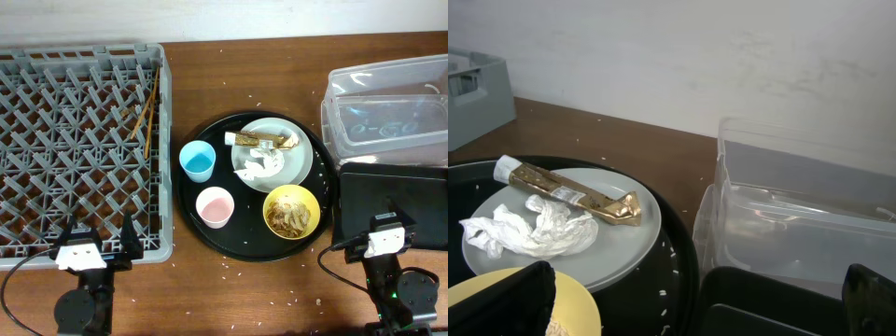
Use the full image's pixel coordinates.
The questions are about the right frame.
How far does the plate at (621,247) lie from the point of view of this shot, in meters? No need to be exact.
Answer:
~0.33m
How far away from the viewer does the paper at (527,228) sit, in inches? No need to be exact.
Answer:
~12in
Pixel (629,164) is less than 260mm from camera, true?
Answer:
Nope
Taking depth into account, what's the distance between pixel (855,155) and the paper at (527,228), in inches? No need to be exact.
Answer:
~17in
